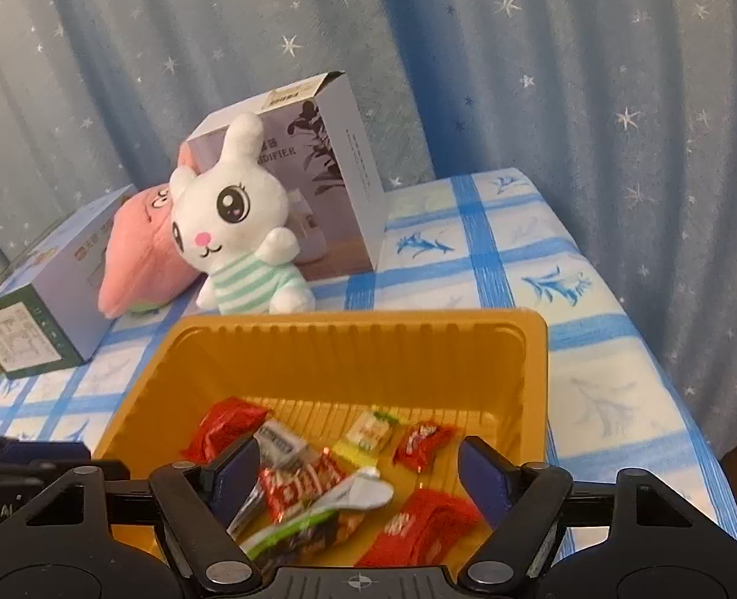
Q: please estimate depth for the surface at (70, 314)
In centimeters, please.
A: Looks like 45.1 centimeters.
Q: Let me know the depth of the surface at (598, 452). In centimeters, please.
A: The depth is 22.9 centimeters.
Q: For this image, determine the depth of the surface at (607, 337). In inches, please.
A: Close to 11.4 inches.
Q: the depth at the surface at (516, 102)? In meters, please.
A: 0.511 meters.
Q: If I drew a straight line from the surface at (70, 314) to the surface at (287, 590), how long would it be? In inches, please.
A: Estimated: 20.9 inches.
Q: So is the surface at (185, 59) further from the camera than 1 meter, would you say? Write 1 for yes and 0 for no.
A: 0
